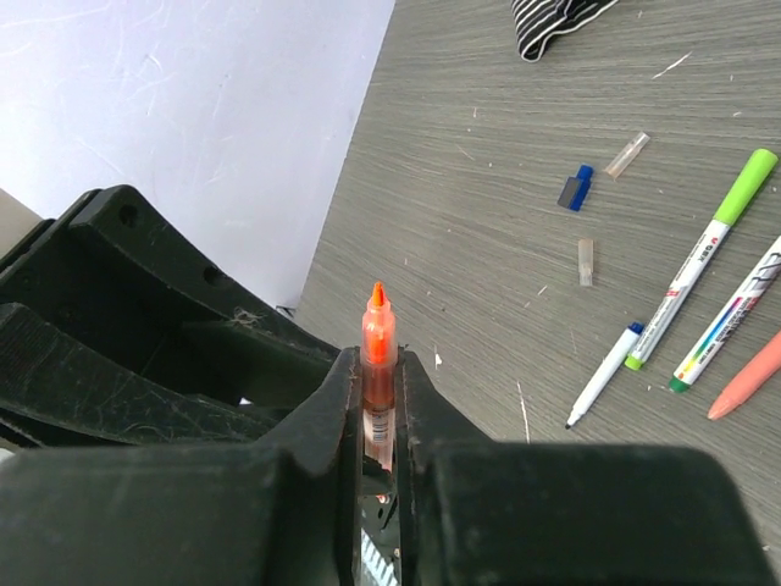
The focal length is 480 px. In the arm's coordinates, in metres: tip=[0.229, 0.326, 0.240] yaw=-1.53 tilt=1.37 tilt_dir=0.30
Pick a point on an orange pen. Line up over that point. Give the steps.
Orange pen: pixel (378, 348)
Going straight down, the gripper lands at: (688, 412)
Offset right in the image ~ 0.018 m, ignoring height (the point only appears left of the landing spot because of the viewpoint)
Offset up in the image ~ -0.004 m
Image right, in the arm's axes = (cos(yaw), sin(yaw)) = (cos(-1.53), sin(-1.53)) = (0.041, -0.999)
Image up, in the arm's axes = (-sin(yaw), cos(yaw)) = (0.999, 0.041)
Move = offset right * image right + offset up * image up = 0.018 * (0.041, -0.999) + (-0.004) * (0.999, 0.041) = (-0.003, -0.018) m
Target = tip + move = (0.229, 0.326) + (-0.003, -0.018) = (0.226, 0.308) m
Distance to move = sqrt((-0.003)**2 + (-0.018)**2) = 0.018 m
Lined up already (within 0.02 m)? 0.018 < 0.02, so yes
